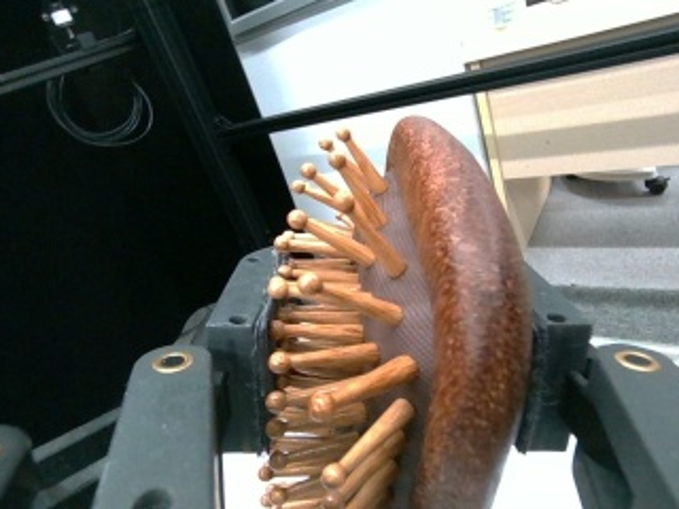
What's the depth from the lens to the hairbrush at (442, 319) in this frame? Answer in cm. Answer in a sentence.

In camera coordinates, the hairbrush at (442, 319) has a depth of 6.8 centimeters.

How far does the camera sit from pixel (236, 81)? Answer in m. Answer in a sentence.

From where the picture was taken, pixel (236, 81) is about 1.312 meters away.

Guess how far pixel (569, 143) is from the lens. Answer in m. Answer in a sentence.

In camera coordinates, pixel (569, 143) has a depth of 1.207 meters.

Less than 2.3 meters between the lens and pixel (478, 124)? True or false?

true

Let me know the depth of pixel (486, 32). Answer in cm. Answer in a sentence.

From the viewpoint of this photo, pixel (486, 32) is 113.3 centimeters away.

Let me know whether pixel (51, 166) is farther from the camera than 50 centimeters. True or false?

true

